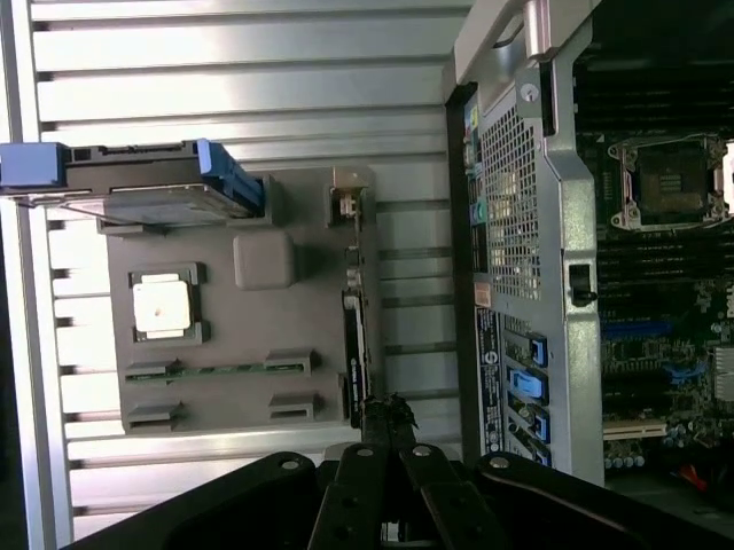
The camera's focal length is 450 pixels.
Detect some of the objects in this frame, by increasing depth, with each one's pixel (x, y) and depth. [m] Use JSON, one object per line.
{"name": "silver computer case", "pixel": [518, 57], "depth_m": 0.235}
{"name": "black motherboard", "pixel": [665, 226], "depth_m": 0.362}

